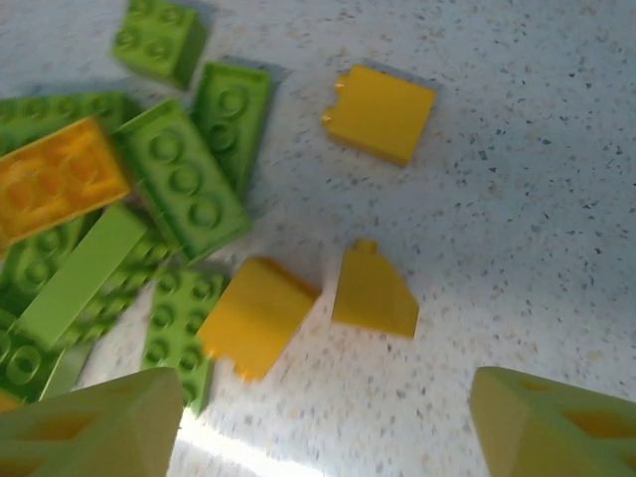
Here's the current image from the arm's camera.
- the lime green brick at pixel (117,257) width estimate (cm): 3
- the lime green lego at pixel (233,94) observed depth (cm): 18
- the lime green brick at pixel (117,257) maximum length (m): 0.07
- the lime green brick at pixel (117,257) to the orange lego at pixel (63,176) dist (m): 0.04
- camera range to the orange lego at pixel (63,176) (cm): 15
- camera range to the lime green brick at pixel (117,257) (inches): 6
